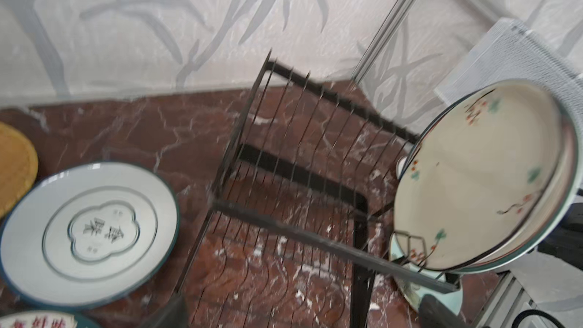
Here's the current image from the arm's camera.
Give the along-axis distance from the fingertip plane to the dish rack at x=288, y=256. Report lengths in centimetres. 27.9 cm
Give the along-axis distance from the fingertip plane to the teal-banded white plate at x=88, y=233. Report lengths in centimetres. 21.4 cm
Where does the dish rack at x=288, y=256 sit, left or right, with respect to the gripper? Left
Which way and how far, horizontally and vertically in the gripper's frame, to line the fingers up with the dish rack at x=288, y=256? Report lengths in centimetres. 2.6 cm to the left, then 25.5 cm down
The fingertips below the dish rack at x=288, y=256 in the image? Yes
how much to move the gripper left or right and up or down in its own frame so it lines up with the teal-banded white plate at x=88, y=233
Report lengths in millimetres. 308 mm to the left, then 149 mm down
